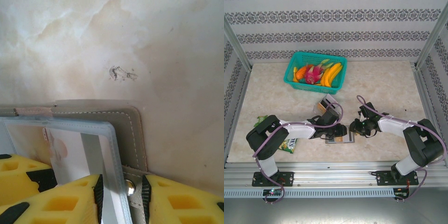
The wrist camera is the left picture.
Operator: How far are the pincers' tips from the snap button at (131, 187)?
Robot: ~0.5cm.
